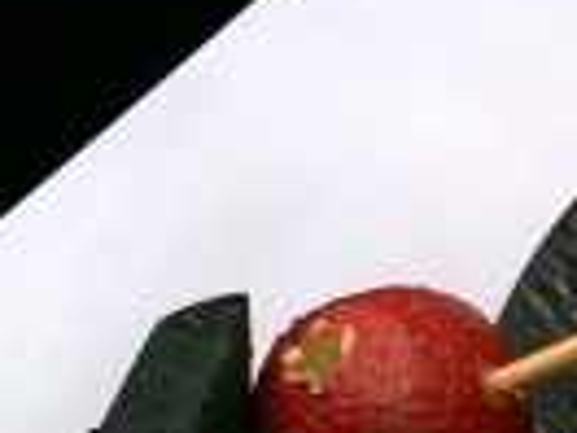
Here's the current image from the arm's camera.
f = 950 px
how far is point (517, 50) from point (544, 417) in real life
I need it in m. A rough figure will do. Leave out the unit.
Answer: 0.18
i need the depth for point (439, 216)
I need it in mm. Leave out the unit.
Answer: 282
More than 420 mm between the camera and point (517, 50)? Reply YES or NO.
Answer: NO.
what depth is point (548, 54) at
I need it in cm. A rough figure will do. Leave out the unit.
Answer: 31
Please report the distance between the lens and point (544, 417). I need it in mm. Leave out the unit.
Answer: 183
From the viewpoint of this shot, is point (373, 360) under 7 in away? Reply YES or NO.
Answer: YES.
